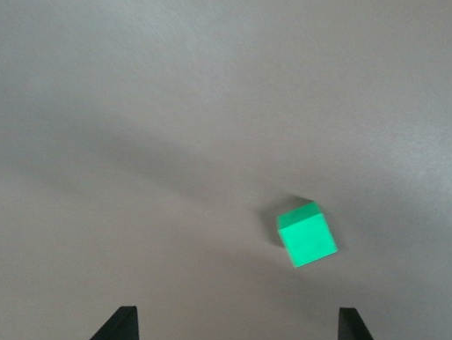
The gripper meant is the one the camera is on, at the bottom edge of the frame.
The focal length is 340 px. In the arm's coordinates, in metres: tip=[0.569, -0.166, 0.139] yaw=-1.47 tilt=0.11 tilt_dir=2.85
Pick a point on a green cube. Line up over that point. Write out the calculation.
Green cube: pixel (303, 229)
Where the gripper would land: (254, 247)
Gap right in the image ~ 0.039 m
Gap up in the image ~ 0.024 m
Image right, in the arm's axes = (cos(yaw), sin(yaw)) = (cos(-1.47), sin(-1.47)) = (0.101, -0.995)
Image up, in the arm's axes = (-sin(yaw), cos(yaw)) = (0.995, 0.101)
Move = gap right * image right + gap up * image up = 0.039 * (0.101, -0.995) + 0.024 * (0.995, 0.101) = (0.028, -0.036) m
Goal = tip + move = (0.569, -0.166) + (0.028, -0.036) = (0.597, -0.202) m
Distance to move = sqrt(0.028**2 + (-0.036)**2) = 0.046 m
Lined up already (within 0.02 m)? 0.046 >= 0.02, so no
